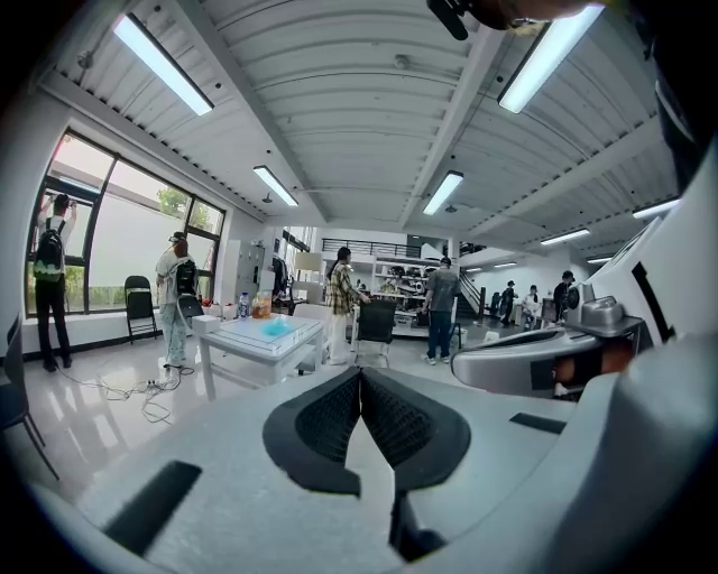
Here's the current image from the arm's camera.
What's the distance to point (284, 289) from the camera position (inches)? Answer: 213.8 inches
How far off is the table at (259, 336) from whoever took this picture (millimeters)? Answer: 854 millimeters
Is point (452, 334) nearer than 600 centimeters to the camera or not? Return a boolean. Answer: True
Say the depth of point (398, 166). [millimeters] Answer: 2165 millimeters
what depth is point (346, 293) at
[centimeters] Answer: 216.2 centimeters
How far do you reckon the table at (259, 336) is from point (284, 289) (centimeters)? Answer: 496.8 centimeters
